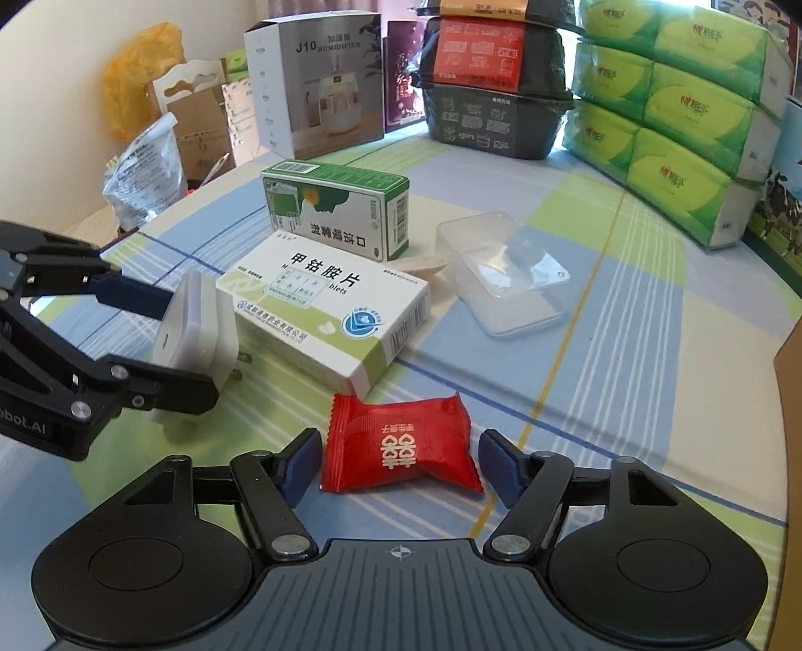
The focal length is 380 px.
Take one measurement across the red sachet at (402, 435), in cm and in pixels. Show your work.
Actual size ≈ 3.3 cm
Opposite edges: (402, 403), (402, 481)
Size in the image = 481 − 403 = 78 px
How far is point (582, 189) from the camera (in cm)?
34.8
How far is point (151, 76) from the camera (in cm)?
84.7
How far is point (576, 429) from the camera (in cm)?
16.5
